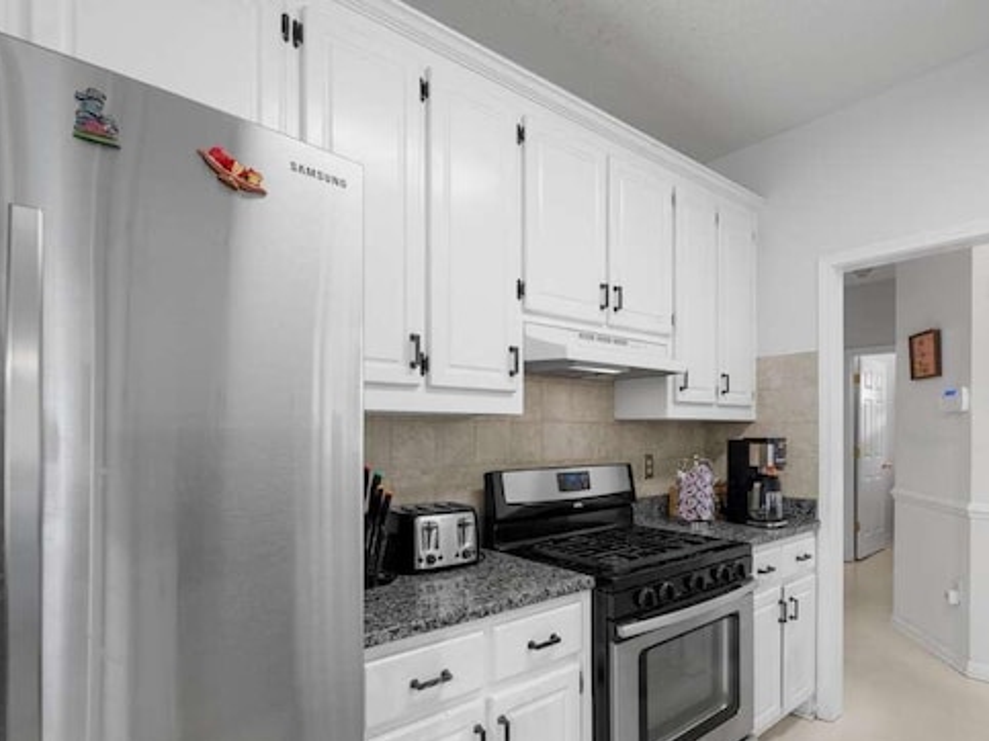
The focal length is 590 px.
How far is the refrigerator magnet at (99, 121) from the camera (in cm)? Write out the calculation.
Edge pixels: (96, 88), (96, 144)
Physical span: about 7.9 cm
Apparent span = 144 - 88 = 56 px
Distance = focal length * physical span / apparent span = 590 * 7.9 / 56 = 83.2 cm
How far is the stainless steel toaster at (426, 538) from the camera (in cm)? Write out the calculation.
Edge pixels: (387, 538), (479, 538)
Physical span: about 27.9 cm
Apparent span = 479 - 387 = 92 px
Distance = focal length * physical span / apparent span = 590 * 27.9 / 92 = 178.9 cm
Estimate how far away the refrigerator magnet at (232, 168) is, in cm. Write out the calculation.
Edge pixels: (198, 149), (265, 195)
Physical span: about 13.2 cm
Apparent span = sqrt((265 - 198)^2 + (195 - 149)^2) = 81 px
Distance = focal length * physical span / apparent span = 590 * 13.2 / 81 = 96.1 cm
